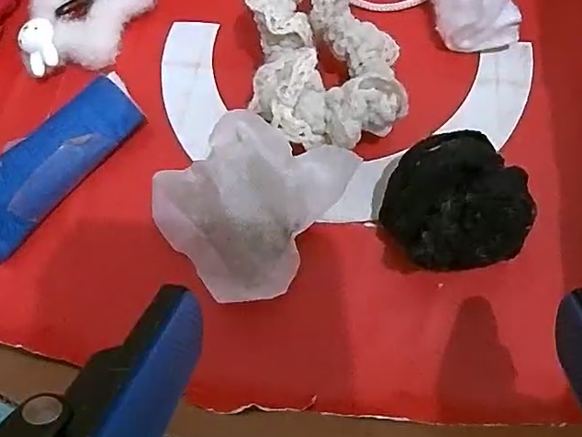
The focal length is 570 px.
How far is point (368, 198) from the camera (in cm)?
17.6
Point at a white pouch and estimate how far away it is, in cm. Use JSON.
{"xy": [248, 204], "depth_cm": 15.5}
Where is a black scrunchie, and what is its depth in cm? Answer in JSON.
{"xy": [459, 204], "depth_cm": 14.0}
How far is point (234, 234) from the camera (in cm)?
15.7
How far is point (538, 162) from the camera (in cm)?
18.0
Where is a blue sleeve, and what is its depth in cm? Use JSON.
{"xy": [50, 176], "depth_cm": 16.6}
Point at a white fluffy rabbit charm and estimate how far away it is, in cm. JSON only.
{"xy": [87, 16], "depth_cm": 19.9}
